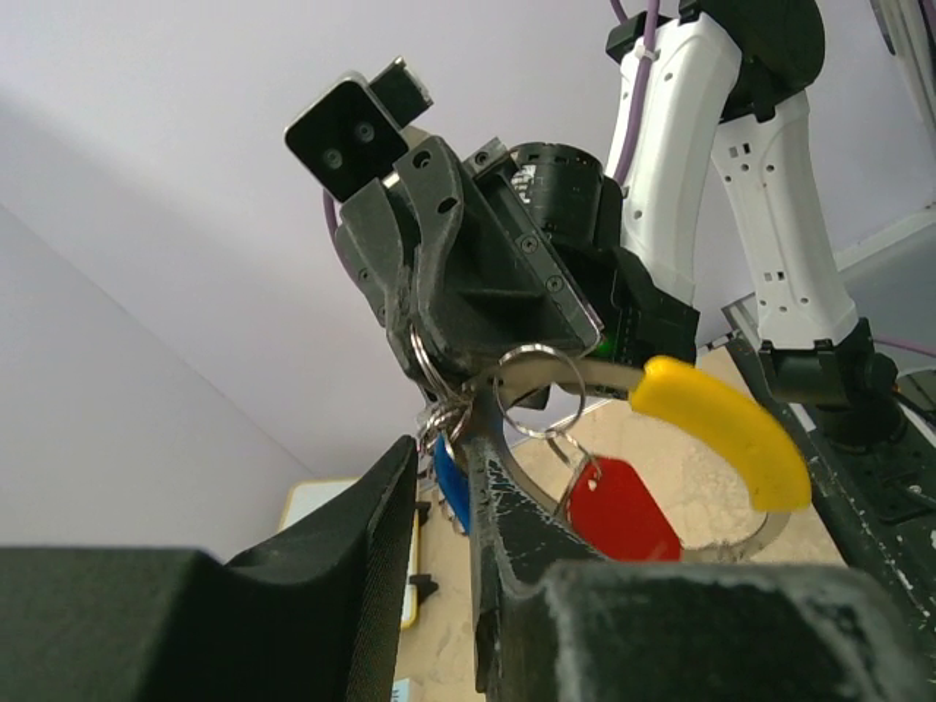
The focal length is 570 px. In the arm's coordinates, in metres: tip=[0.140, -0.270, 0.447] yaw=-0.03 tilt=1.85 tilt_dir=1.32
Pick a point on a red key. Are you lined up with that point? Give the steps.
Red key: at (612, 511)
Where the gripper would land if lowered straight down: (444, 451)
Offset right in the image ~ 0.026 m
Offset up in the image ~ -0.006 m
Image right, in the arm's axes = (cos(yaw), sin(yaw)) = (cos(-0.03), sin(-0.03)) = (1.000, -0.030)
Image up, in the arm's axes = (-sin(yaw), cos(yaw)) = (0.030, 1.000)
Move = offset right * image right + offset up * image up = 0.026 * (1.000, -0.030) + (-0.006) * (0.030, 1.000) = (0.026, -0.007) m
Goal = tip + move = (0.140, -0.270) + (0.026, -0.007) = (0.166, -0.277) m
Length of the move = sqrt(0.026**2 + (-0.007)**2) = 0.027 m
Lined up (within 0.02 m)? 0.027 >= 0.02, so no
